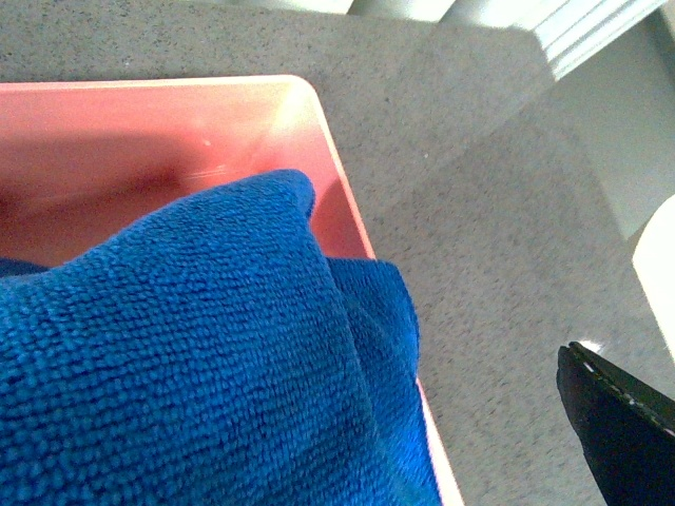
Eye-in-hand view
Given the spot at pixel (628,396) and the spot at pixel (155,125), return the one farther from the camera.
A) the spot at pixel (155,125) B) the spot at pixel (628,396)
A
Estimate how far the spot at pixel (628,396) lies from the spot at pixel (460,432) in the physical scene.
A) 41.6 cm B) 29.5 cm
B
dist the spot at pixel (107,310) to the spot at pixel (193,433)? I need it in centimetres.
2.8 cm
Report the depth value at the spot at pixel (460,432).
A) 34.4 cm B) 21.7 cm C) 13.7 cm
A
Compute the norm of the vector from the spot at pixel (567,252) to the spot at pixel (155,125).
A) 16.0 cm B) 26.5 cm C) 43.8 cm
C
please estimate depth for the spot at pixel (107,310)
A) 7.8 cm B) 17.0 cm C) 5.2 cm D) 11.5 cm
A
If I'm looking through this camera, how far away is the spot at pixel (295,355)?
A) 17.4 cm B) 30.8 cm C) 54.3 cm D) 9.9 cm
D
